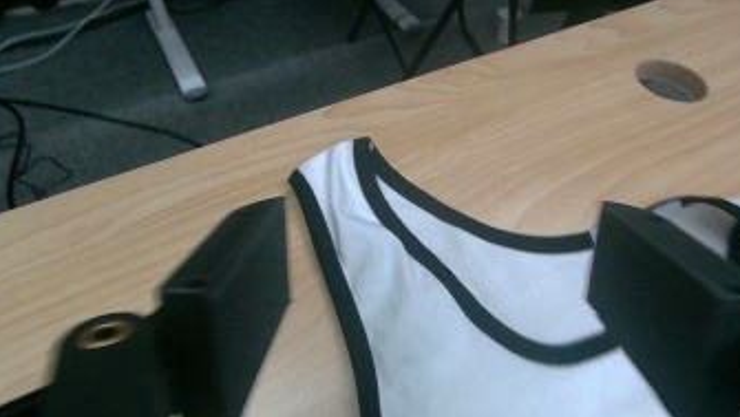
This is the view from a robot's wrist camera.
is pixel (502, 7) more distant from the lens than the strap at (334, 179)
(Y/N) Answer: Y
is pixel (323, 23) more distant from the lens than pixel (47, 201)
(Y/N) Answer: Y
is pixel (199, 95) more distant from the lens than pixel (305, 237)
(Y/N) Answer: Y
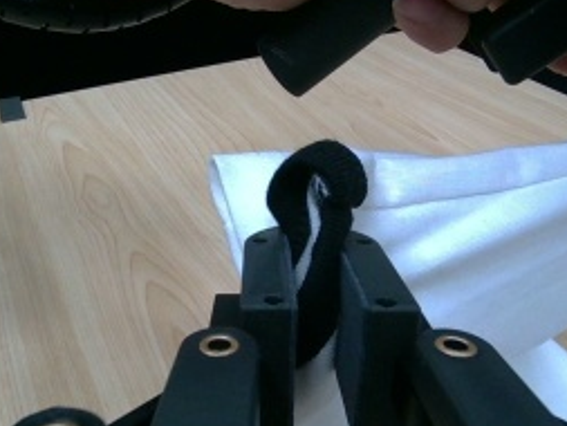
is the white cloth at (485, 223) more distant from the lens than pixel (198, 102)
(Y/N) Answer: N
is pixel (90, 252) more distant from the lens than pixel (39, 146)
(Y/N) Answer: N
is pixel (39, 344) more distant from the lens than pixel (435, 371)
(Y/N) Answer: Y
